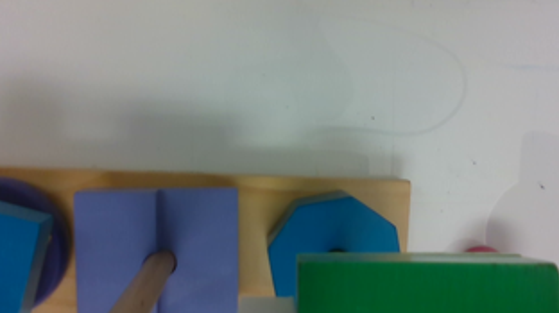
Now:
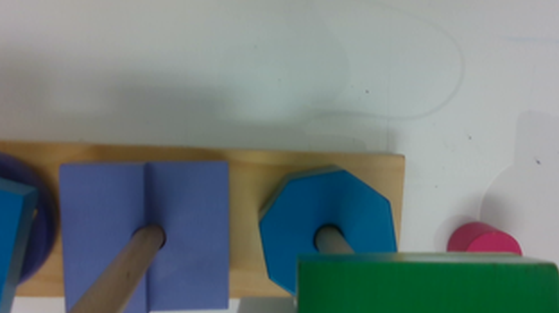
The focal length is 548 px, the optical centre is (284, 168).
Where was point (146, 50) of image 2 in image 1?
[157, 79]
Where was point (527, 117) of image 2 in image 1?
[530, 142]
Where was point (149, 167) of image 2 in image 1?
[161, 194]
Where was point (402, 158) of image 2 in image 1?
[407, 183]
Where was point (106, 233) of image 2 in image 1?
[119, 259]
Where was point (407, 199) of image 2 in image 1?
[413, 223]
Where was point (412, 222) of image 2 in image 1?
[418, 246]
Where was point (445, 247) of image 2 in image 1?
hidden
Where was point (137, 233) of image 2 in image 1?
[148, 259]
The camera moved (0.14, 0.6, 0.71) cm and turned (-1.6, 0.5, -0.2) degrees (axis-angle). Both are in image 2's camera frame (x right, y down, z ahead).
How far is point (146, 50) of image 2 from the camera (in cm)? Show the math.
Same point in image 1: (157, 79)
Lens distortion: small
Corrected for the turn = (157, 79) rotated by (1.6, -0.5, 0.2) degrees = (152, 63)
Parallax in y = 63 − 50 = 13 px
Pixels from centre = 63 − 168 = -105 px
Depth = (focal length × move down − pixels from centre × move ahead) / parallax = (548 × 0.6 − (-105) × 0.71) / 13 = (328.8 − (-74.55)) / 13 = 403.35 / 13 = 31.0 cm
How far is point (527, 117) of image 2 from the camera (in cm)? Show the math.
Same point in image 1: (530, 142)
Lens distortion: small
Corrected for the turn = (530, 142) rotated by (1.6, -0.5, 0.2) degrees = (525, 128)
Parallax in y = 128 − 117 = 11 px
Pixels from centre = 128 − 168 = -40 px
Depth = (focal length × move down − pixels from centre × move ahead) / parallax = (548 × 0.6 − (-40) × 0.71) / 11 = (328.8 − (-28.4)) / 11 = 357.2 / 11 = 32.5 cm
